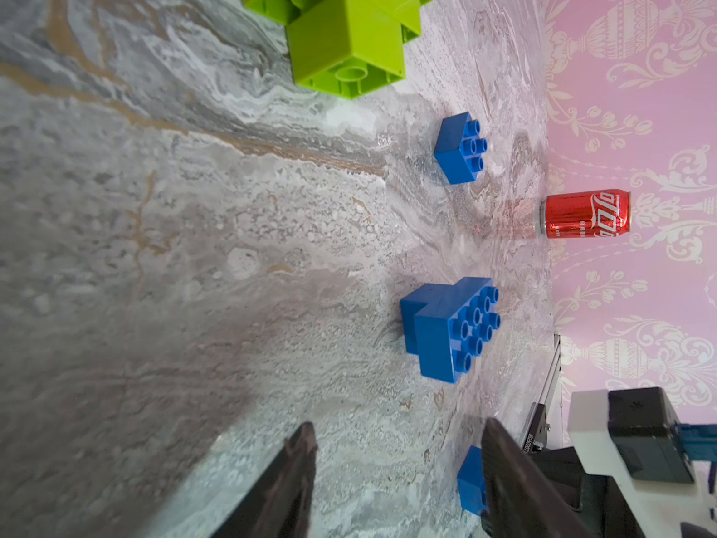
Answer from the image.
Question: I'm aiming for the small blue brick seen at x=472, y=480: left or right from here?
Options: left | right
Answer: right

Question: Move the jaws to point at the square blue lego brick seen at x=460, y=147: how far each way?
Options: left by 4 centimeters / down by 6 centimeters | left by 4 centimeters / up by 6 centimeters | right by 4 centimeters / up by 6 centimeters | right by 4 centimeters / down by 6 centimeters
Answer: right by 4 centimeters / up by 6 centimeters

Question: How far is it, along the gripper's heading, from the fingertips to the square blue lego brick seen at x=460, y=147?
Options: 26 centimeters | 15 centimeters
Answer: 15 centimeters

Question: How much approach distance remains between the fingertips and the small blue brick seen at x=472, y=480?
Options: 8 centimeters | 13 centimeters
Answer: 8 centimeters

Question: How big a vertical shift, in the end effector's frame, aims the gripper at the small blue brick seen at x=472, y=480?
Options: up by 17 centimeters | down by 17 centimeters
Answer: down by 17 centimeters

